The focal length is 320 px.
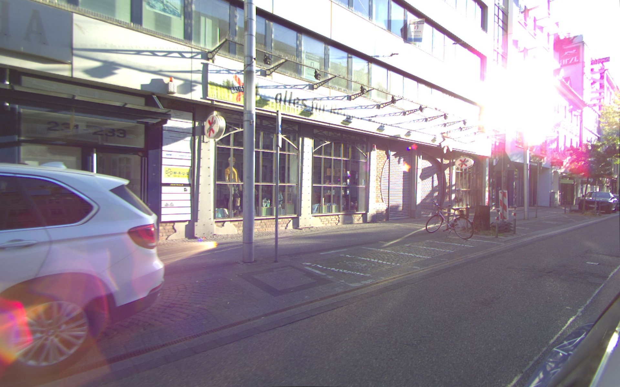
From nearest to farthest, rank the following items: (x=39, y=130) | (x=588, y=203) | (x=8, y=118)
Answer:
1. (x=8, y=118)
2. (x=39, y=130)
3. (x=588, y=203)

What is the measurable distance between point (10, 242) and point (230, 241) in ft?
19.7

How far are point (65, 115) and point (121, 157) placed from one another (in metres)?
2.67

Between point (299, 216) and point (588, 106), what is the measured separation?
147 ft

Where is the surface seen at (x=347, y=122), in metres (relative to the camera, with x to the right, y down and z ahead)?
(1.59, -2.45, 12.07)

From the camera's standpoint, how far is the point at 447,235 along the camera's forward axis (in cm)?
1030

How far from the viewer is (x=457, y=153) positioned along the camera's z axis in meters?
18.8

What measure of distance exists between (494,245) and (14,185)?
1000 centimetres

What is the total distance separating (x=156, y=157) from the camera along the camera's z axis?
8142mm

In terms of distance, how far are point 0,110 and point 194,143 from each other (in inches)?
156

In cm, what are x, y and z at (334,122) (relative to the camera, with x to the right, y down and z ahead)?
(102, -237, 1160)

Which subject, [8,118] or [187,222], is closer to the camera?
[8,118]

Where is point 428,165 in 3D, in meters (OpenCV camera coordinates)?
(6.66, -1.28, 17.33)

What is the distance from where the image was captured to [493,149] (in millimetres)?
22271

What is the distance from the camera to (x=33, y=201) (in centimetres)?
268

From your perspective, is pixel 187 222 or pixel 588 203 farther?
pixel 588 203

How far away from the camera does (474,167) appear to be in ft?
70.1

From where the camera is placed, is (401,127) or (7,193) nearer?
(7,193)

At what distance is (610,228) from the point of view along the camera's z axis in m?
13.2

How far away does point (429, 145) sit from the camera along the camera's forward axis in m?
17.0

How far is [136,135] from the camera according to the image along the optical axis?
908 cm

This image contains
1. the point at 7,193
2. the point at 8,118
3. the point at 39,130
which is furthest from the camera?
the point at 39,130

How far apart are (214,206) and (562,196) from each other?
120ft
